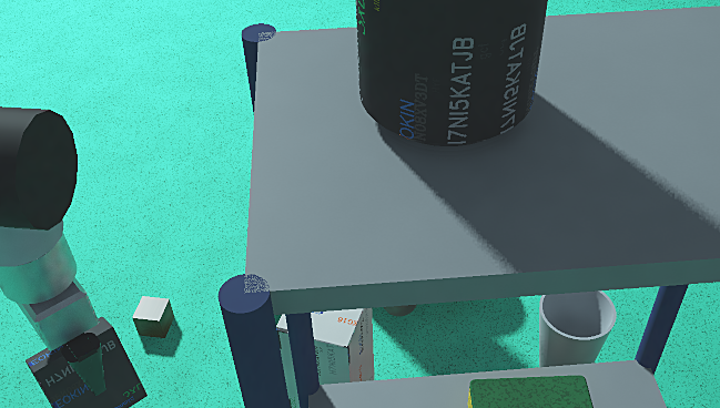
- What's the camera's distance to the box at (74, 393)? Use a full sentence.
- In this image, the depth of the box at (74, 393) is roughly 0.720 meters.
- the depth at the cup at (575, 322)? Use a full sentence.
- The depth at the cup at (575, 322) is 0.863 meters.
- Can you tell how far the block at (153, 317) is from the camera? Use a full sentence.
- The distance from the camera to the block at (153, 317) comes out to 0.905 meters.
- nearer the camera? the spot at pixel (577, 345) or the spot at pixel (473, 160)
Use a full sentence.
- Of the spot at pixel (577, 345) and the spot at pixel (473, 160), nearest the camera position is the spot at pixel (473, 160).
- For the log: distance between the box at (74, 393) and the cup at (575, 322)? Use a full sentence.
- distance from the box at (74, 393) to the cup at (575, 322) is roughly 0.520 meters
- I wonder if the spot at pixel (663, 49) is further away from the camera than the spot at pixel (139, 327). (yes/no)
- No
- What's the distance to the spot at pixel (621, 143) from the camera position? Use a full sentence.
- The spot at pixel (621, 143) is at a depth of 0.283 meters.
